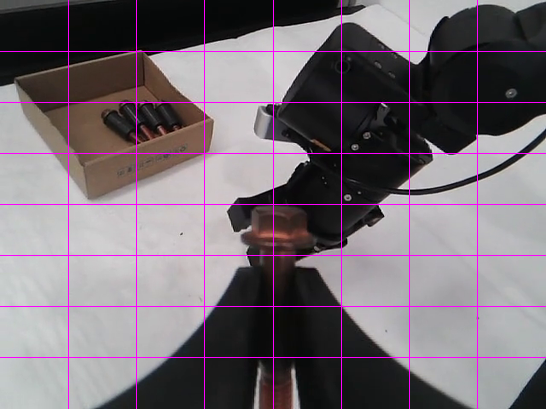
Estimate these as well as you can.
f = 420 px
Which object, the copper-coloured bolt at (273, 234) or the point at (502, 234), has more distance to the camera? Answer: the point at (502, 234)
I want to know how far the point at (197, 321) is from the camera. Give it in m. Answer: 0.381m
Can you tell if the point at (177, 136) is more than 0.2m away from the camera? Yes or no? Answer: yes
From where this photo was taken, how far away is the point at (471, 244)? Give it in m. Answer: 0.516m
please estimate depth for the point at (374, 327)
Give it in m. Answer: 0.412m
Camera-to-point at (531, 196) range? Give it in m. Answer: 0.599m
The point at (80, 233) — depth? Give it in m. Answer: 0.418m
